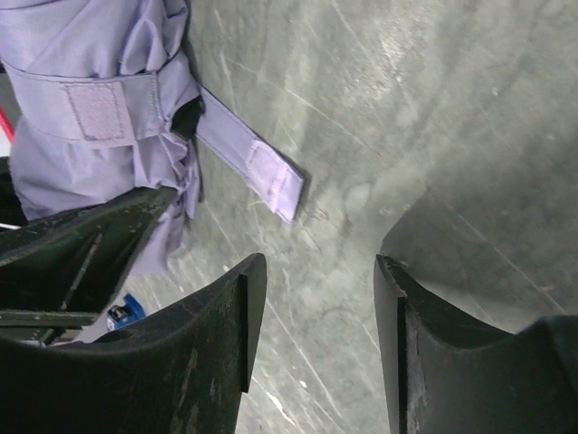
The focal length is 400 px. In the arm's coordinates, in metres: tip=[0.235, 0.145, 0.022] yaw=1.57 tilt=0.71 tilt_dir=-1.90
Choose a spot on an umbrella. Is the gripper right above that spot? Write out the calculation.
Umbrella: at (93, 58)
Spot straight below the gripper: (348, 243)
Gap right in the image ≈ -0.089 m
Gap up in the image ≈ 0.065 m
Image right, in the arm's axes = (cos(yaw), sin(yaw)) = (cos(1.57), sin(1.57)) = (0.001, 1.000)
Image up, in the arm's axes = (-sin(yaw), cos(yaw)) = (-1.000, 0.001)
Move = gap right × image right + gap up × image up = -0.089 × (0.001, 1.000) + 0.065 × (-1.000, 0.001) = (-0.065, -0.089) m
Target = tip + move = (0.235, 0.145) + (-0.065, -0.089) = (0.170, 0.056) m
Distance to move = √((-0.065)² + (-0.089)²) = 0.110 m
Lined up (within 0.02 m)? 0.110 ≥ 0.02, so no
